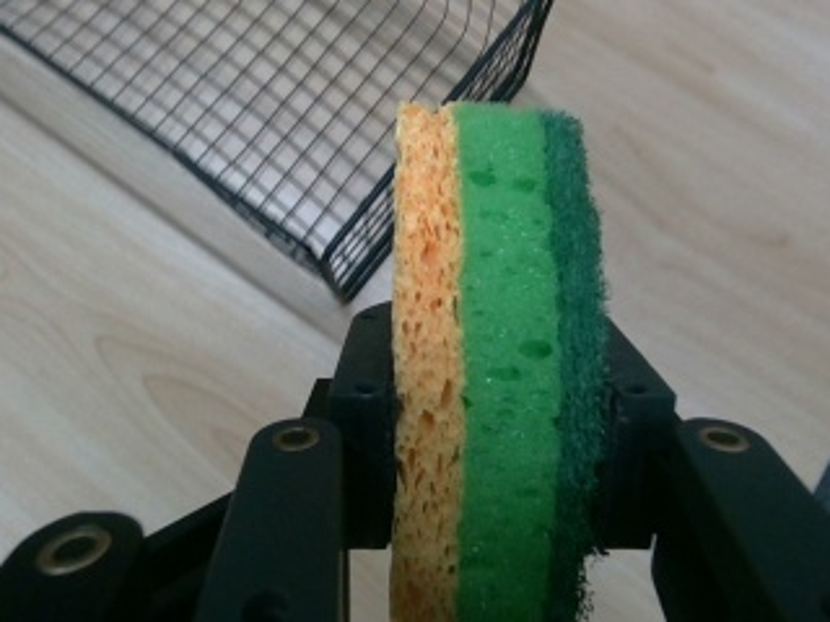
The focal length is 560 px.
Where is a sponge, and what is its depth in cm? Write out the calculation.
Position in the image: (496, 288)
Edge pixels: (394, 361), (601, 362)
Span in the image = sqrt((601 - 394)^2 + (362 - 361)^2) = 207 px
Physical span ≈ 2.8 cm
Depth = focal length * physical span / span in the image = 560 * 2.8 / 207 = 7.6 cm
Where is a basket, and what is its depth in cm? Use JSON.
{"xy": [260, 84], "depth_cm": 27.3}
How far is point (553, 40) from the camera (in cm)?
28.4
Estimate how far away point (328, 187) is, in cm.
26.3
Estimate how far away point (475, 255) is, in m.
0.075
